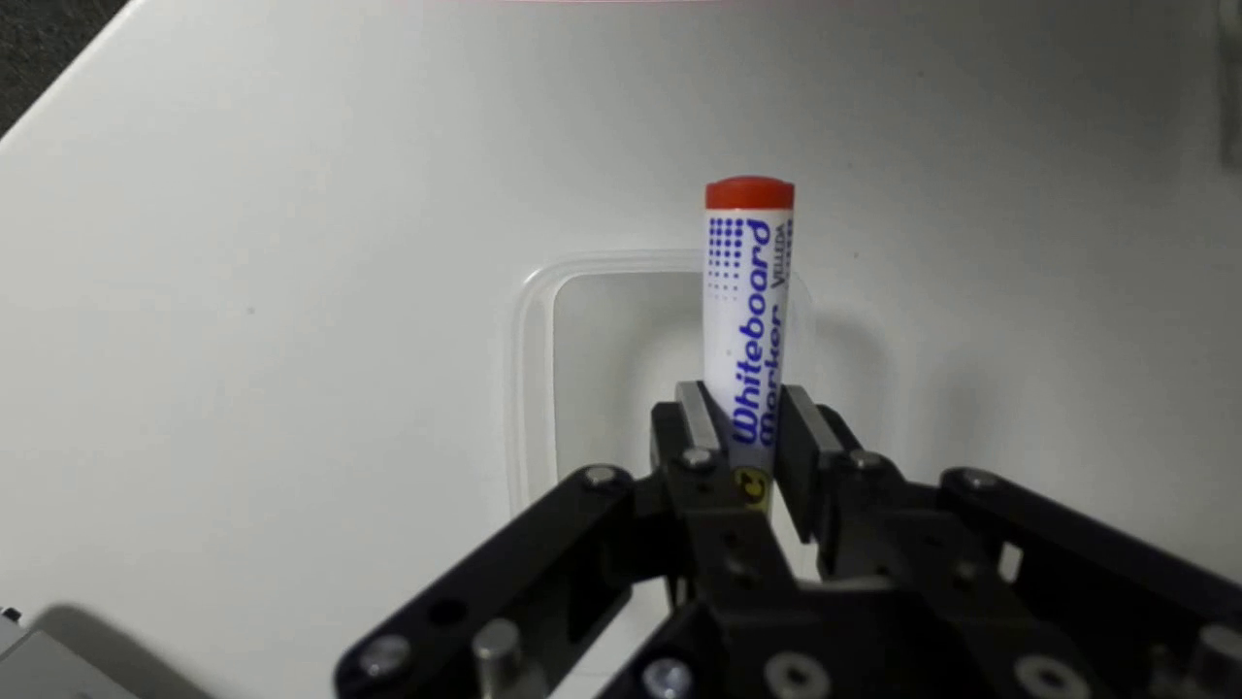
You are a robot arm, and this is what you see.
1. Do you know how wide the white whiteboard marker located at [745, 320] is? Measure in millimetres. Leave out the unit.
19
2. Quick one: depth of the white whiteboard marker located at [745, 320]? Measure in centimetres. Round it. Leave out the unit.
16
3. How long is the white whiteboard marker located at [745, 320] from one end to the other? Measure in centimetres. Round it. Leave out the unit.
7
